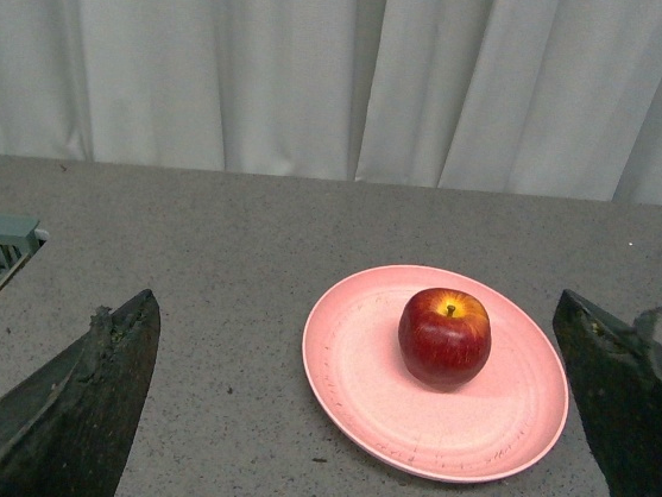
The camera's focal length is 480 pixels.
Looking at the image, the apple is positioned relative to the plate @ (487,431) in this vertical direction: up.
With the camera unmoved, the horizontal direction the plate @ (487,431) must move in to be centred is left.
